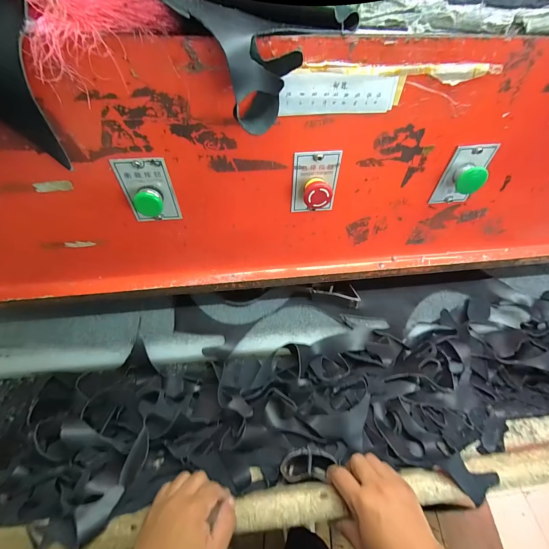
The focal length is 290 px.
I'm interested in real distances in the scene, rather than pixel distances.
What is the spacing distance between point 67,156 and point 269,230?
0.258 meters

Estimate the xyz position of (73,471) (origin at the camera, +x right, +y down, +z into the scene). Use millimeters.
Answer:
(-255, 249, 365)

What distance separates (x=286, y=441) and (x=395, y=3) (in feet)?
1.789

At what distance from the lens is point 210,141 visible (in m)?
0.328

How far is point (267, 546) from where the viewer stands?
0.945 meters

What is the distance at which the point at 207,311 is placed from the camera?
0.536 meters

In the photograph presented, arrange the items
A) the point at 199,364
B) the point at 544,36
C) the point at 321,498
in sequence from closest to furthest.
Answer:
the point at 544,36, the point at 321,498, the point at 199,364

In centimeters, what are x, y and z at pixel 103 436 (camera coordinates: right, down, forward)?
(-24.1, 22.8, 40.6)

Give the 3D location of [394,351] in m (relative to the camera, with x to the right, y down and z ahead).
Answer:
(0.204, 0.132, 0.480)

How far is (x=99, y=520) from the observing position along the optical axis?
1.076 ft

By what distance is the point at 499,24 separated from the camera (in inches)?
11.05

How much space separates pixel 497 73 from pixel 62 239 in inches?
23.06

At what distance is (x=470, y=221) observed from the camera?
47.1cm

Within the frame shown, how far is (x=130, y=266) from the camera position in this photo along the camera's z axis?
1.578 feet

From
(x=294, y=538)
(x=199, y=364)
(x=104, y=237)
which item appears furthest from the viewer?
(x=294, y=538)

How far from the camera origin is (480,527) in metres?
1.002

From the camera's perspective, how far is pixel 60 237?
425mm

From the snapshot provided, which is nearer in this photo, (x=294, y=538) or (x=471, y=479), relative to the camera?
(x=471, y=479)

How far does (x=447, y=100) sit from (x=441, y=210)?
6.90 inches

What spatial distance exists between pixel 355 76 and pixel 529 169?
1.007 feet

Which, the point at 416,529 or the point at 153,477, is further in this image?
the point at 153,477

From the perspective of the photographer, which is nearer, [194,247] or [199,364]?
[194,247]

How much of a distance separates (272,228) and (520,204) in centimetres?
40.1
